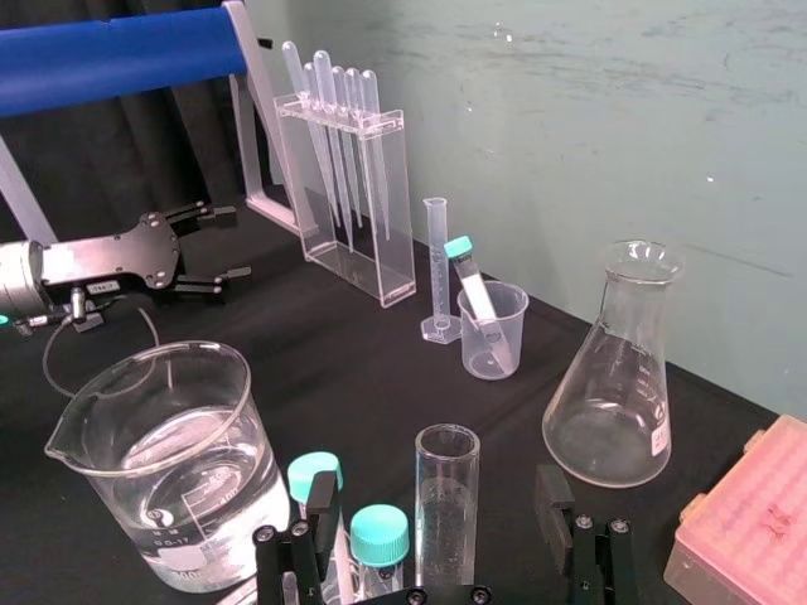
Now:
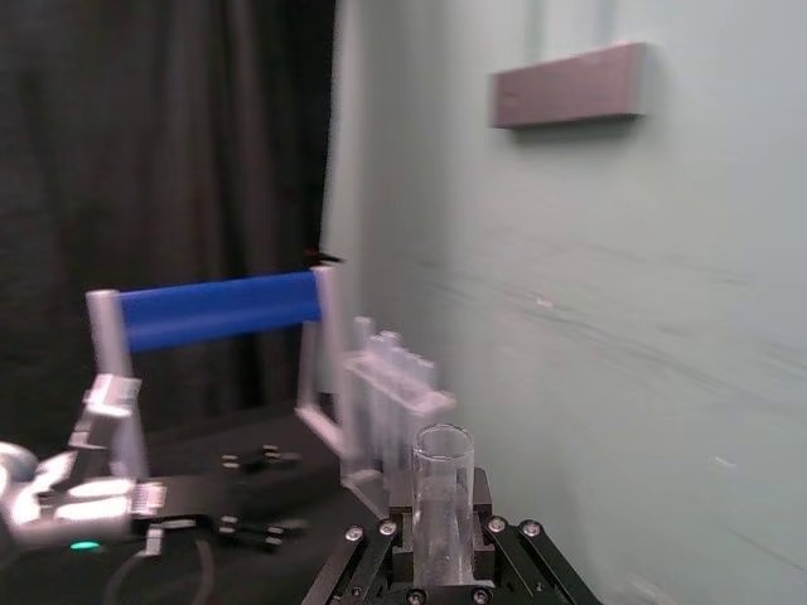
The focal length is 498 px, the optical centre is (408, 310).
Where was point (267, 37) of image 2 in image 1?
out of view
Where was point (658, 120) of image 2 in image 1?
out of view
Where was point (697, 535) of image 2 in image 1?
[753, 281]
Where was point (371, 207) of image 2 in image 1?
out of view
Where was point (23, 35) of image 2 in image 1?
out of view
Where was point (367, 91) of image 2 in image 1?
out of view
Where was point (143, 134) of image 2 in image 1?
out of view
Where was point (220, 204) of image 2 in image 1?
out of view
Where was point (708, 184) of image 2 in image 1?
out of view
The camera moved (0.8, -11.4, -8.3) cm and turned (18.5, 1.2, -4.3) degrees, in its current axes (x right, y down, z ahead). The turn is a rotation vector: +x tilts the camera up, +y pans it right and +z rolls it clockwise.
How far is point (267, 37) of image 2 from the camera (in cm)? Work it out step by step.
In image 1: out of view, so can't triangulate
Depth: about 110.3 cm
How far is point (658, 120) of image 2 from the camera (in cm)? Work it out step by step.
In image 1: out of view, so can't triangulate
Depth: about 60.5 cm
